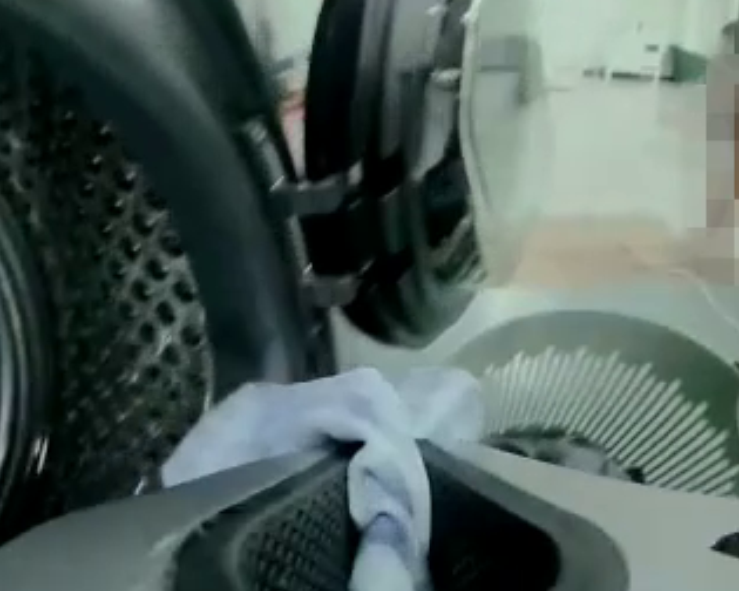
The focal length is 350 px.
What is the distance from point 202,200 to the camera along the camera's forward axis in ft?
0.537

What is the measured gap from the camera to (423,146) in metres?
0.205

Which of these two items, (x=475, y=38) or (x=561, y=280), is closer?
(x=475, y=38)

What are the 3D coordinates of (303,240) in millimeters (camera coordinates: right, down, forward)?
(-41, -34, 216)

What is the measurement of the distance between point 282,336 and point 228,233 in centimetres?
7.9

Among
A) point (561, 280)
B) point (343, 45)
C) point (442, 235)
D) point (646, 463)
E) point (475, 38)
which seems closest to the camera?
point (343, 45)

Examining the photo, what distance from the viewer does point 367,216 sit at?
0.212 metres

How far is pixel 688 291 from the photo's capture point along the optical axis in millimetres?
707

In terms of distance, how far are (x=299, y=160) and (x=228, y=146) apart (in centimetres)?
4.8

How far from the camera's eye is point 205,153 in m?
0.148

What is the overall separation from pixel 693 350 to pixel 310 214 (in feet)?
1.328

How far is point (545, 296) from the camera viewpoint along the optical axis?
2.613 ft

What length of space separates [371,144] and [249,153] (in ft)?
0.217

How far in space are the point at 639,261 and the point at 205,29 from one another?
4.193 ft

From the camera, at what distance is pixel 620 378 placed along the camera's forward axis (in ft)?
1.256

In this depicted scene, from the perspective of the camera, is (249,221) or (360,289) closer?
(249,221)

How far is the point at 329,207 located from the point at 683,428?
46.3cm

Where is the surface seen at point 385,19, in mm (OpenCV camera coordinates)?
(8, -145, 157)

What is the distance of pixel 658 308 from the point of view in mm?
690

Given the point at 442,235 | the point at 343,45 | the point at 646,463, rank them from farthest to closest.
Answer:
the point at 646,463 → the point at 442,235 → the point at 343,45

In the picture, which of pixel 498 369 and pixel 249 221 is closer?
pixel 249 221

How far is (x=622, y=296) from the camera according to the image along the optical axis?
741 millimetres

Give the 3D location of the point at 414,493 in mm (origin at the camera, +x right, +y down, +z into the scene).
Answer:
(12, 56, 93)
